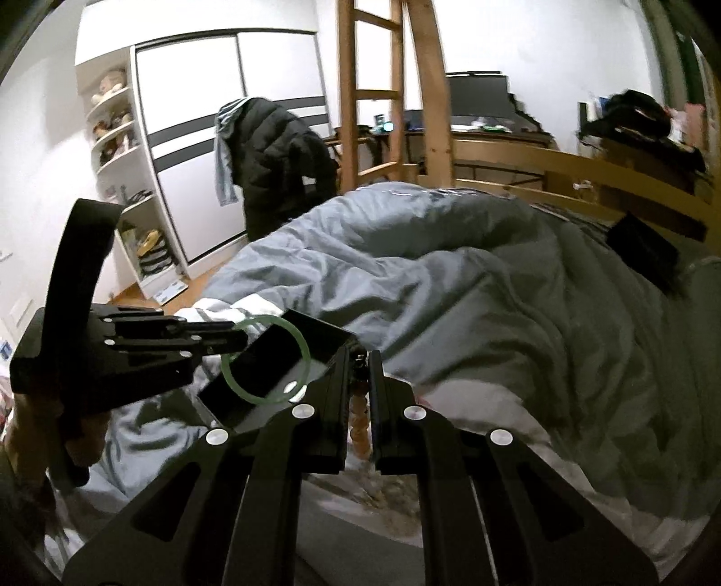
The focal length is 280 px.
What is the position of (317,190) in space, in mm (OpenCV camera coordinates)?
(-247, -582, 1519)

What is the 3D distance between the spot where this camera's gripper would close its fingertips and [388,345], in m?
0.226

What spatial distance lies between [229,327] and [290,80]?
268.5 cm

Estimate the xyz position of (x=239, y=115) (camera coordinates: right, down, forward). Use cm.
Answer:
(-64.1, -93.0, 115.2)

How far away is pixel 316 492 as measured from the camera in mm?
221

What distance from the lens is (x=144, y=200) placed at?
1.486 m

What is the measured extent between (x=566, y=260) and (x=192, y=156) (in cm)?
219.4

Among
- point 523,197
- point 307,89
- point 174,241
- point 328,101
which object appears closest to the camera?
point 523,197

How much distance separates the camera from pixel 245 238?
2.153 meters

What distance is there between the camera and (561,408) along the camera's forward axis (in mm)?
227

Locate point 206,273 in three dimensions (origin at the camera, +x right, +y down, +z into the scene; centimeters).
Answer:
(-118.5, -13.8, 189.8)

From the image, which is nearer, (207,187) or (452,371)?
(452,371)

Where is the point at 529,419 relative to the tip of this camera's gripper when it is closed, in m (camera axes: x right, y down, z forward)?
(0.150, 0.078, 0.067)

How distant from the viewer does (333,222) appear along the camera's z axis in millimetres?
587

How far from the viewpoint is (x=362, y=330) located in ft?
1.218

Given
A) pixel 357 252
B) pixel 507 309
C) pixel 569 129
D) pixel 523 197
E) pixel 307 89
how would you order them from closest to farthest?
pixel 507 309 < pixel 357 252 < pixel 523 197 < pixel 569 129 < pixel 307 89

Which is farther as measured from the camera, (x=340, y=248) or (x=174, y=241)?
(x=174, y=241)

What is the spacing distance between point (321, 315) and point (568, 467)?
13.67 inches

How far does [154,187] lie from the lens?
143.7 centimetres

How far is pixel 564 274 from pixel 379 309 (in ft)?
0.942

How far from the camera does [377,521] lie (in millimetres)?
190

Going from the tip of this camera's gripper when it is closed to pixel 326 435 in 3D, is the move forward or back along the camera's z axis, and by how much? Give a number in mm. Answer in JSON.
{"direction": "back", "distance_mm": 55}

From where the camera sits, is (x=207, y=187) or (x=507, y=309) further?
(x=207, y=187)

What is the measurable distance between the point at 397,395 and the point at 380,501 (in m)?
0.199

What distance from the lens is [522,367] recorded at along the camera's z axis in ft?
0.831

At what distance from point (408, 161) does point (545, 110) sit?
1.199 metres

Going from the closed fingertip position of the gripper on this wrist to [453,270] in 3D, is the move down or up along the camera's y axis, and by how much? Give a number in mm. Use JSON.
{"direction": "up", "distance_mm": 69}
